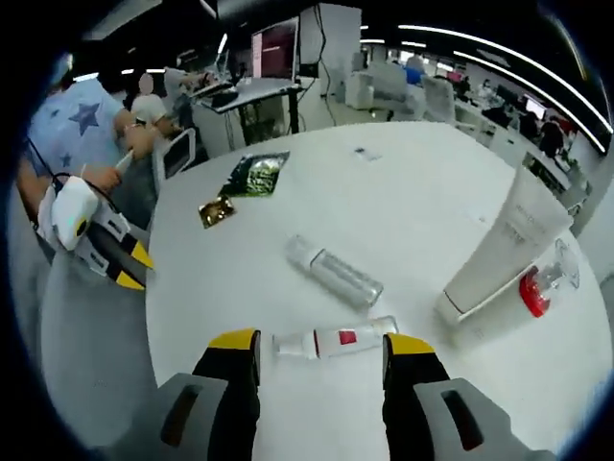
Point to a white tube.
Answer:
(508,251)

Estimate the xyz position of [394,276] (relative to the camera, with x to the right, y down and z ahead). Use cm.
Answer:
(9.5, 4.5, 24.3)

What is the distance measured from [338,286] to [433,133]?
0.714 metres

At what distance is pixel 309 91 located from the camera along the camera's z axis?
5.214 ft

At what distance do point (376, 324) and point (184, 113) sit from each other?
2525 mm

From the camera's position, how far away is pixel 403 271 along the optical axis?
24.7 cm

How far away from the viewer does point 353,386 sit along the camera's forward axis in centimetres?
16.4

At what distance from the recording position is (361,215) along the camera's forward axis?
0.309 metres

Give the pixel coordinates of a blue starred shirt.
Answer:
(82,125)

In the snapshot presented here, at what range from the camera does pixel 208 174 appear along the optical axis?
40.3 centimetres

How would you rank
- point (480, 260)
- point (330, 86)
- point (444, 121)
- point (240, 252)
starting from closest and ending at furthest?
point (480, 260) < point (240, 252) < point (444, 121) < point (330, 86)

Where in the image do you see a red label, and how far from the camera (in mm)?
(348, 337), 170 mm

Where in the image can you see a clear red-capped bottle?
[542,284]

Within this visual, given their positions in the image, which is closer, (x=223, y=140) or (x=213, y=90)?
(x=213, y=90)

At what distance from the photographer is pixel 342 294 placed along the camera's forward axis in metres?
0.228

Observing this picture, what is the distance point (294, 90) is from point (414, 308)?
631 mm

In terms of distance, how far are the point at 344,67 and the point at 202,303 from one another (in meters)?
4.122

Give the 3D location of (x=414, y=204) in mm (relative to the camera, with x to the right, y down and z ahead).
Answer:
(169, -65, 329)

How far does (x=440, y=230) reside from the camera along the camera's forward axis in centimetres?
29.1

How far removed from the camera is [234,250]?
10.58 inches

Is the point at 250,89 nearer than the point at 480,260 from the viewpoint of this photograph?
No
